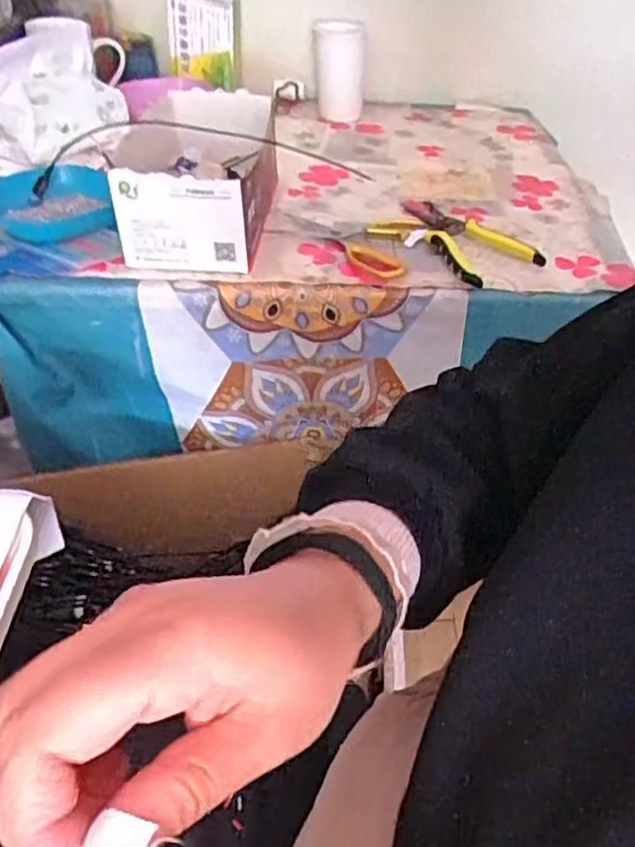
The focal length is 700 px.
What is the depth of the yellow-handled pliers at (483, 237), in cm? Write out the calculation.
Edge pixels: (403, 204), (546, 262)
Actual size across the line of sight ≈ 16.8 cm
Size in the image = √((546 - 403)² + (262 - 204)²) = 154 px
Depth = focal length · actual size / size in the image = 700 · 16.8 / 154 = 76.4 cm
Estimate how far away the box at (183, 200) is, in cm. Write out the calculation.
Edge pixels: (195, 90), (195, 275)
Actual size across the line of sight ≈ 19.7 cm
Size in the image = 275 - 90 = 185 px
Depth = focal length · actual size / size in the image = 700 · 19.7 / 185 = 74.5 cm
